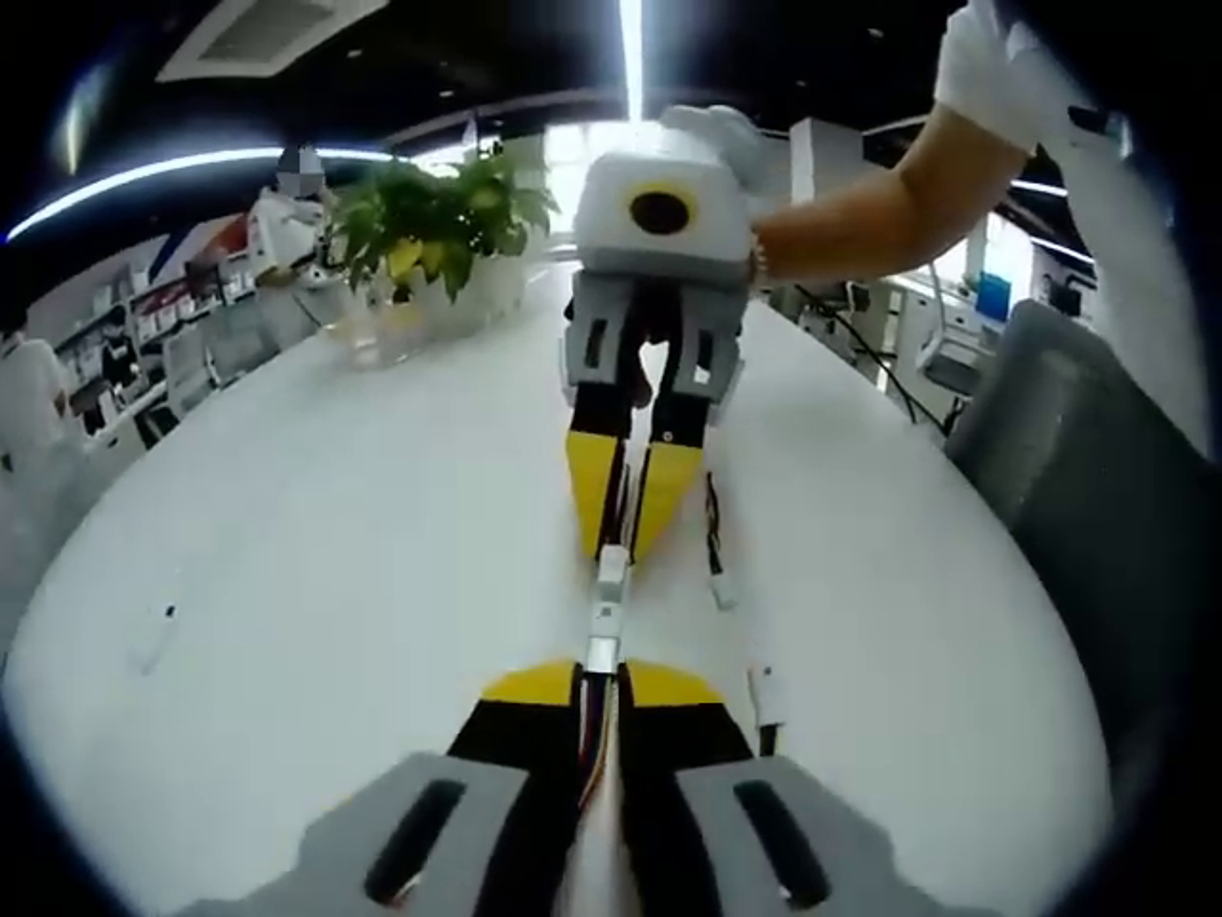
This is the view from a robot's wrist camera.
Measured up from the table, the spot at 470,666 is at 0cm.
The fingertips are 3cm off the table.
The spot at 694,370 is 9cm above the table.
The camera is 15cm above the table.
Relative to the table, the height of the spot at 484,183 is 24cm.
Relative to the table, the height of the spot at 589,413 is 7cm.
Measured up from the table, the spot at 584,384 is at 8cm.
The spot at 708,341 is 9cm above the table.
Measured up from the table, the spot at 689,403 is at 8cm.
